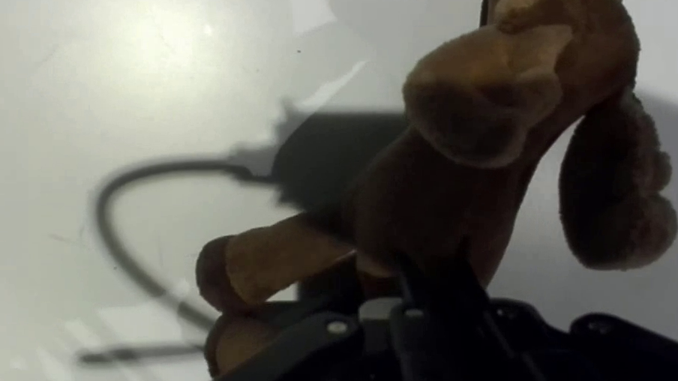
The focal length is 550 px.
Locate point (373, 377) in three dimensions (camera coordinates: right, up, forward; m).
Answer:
(0.008, -0.042, 0.120)

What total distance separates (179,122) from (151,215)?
0.135ft

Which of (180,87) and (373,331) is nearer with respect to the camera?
(373,331)

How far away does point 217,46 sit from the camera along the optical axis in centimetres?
22.4

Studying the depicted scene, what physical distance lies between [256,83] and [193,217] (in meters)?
0.063

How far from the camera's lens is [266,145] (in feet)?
0.761

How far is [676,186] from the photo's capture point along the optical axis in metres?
0.256

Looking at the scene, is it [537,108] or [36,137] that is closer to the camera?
[537,108]

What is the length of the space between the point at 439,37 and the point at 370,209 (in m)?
0.099

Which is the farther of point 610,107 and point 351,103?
point 351,103

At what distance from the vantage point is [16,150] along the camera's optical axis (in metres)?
0.221

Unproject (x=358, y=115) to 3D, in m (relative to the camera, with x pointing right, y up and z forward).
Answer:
(0.008, 0.031, 0.234)

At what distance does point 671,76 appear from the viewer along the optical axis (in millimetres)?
247

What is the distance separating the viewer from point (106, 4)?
0.710 feet

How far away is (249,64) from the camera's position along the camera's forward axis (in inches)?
8.90

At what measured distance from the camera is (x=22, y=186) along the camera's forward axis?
22.4cm

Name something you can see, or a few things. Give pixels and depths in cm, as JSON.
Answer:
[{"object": "table", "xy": [21, 136], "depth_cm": 22.1}]

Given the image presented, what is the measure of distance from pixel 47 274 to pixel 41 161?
4.8 cm
